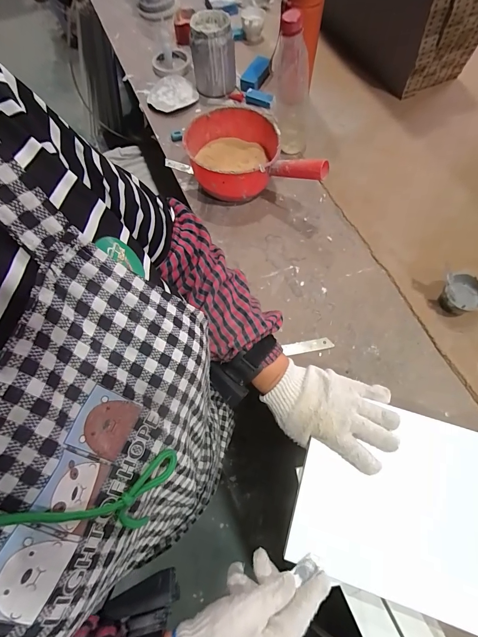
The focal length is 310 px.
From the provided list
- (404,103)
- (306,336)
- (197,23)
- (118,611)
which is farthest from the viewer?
(404,103)

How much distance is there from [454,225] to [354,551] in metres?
0.526

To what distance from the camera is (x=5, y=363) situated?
0.154 m

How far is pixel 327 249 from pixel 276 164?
0.168m

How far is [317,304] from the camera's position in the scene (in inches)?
20.13

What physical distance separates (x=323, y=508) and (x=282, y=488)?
0.854 m

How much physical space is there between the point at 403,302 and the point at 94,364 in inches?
18.98

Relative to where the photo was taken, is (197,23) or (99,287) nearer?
(99,287)

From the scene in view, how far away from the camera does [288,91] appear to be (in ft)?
1.783

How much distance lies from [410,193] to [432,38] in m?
0.309

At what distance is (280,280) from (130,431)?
0.385 meters

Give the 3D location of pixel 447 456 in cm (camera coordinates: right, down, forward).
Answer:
(25.5, 17.0, 37.8)

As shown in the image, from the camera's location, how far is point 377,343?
0.479 metres

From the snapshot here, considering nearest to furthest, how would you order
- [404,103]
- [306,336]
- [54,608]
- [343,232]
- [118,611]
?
[54,608] → [118,611] → [306,336] → [343,232] → [404,103]

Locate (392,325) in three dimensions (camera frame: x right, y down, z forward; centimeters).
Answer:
(24.3, 1.1, 48.8)

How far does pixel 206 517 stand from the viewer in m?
1.119

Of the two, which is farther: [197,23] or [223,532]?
[223,532]

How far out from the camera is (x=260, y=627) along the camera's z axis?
0.286 metres

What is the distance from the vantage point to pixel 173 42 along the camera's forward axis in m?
0.804

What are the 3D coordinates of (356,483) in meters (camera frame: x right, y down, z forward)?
(0.144, 0.202, 0.377)

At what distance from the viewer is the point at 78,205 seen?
0.656 feet

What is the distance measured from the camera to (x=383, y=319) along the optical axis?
19.41 inches

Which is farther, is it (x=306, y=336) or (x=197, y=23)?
(x=197, y=23)
